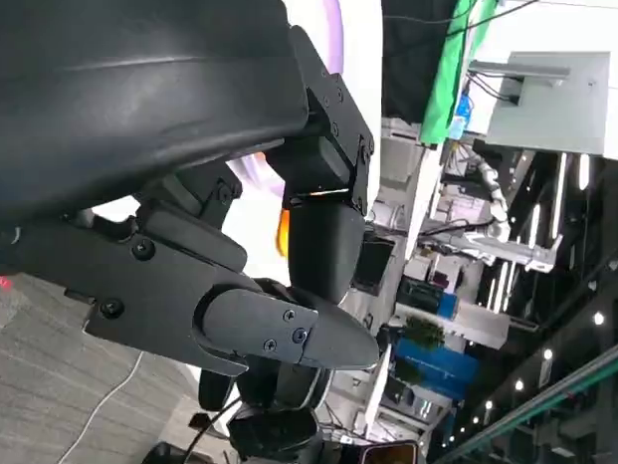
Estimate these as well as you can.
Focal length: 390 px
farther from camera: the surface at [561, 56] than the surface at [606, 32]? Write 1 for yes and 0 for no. 0
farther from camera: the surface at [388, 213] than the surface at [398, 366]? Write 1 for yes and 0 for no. 0
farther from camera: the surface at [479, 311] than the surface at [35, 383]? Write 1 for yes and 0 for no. 1
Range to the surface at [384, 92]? 1.02 metres or so.
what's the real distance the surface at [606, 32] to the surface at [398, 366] Estimated: 4.34 metres.
